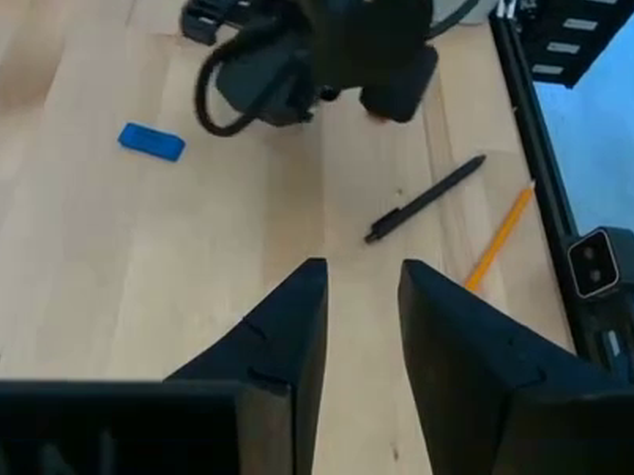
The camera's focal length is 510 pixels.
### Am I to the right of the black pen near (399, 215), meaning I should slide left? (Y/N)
N

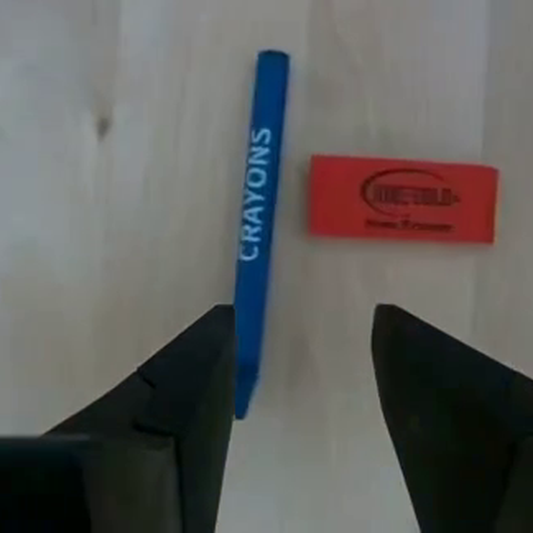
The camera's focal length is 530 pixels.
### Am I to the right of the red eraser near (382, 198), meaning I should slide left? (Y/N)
N

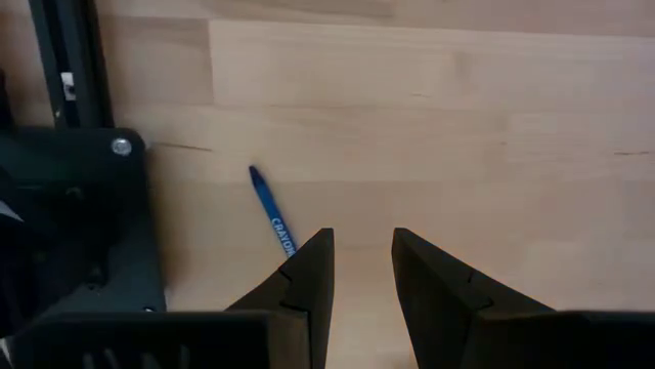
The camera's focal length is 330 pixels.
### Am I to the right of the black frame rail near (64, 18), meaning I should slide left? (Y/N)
Y

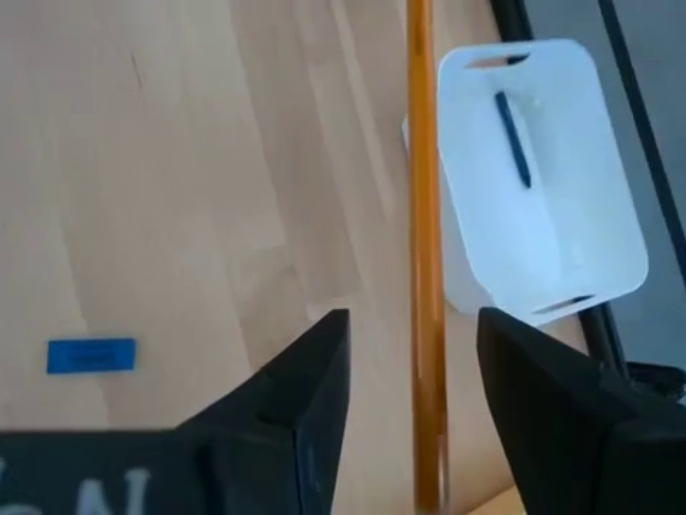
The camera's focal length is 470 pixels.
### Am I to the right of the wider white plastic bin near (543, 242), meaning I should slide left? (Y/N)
N

